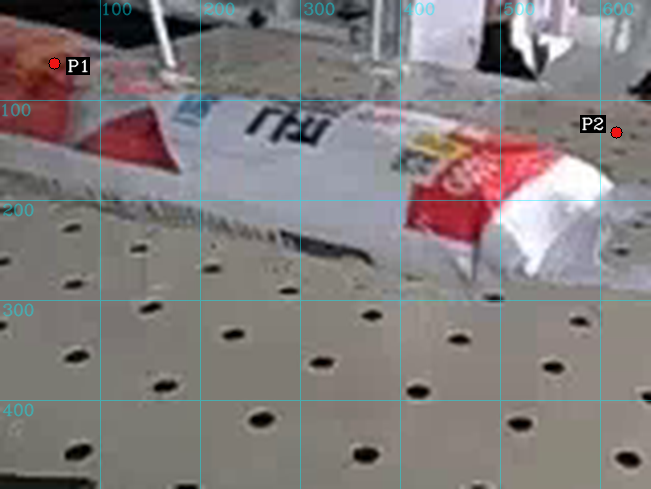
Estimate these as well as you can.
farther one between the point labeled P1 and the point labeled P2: point labeled P2
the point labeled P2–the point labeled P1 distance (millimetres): 352
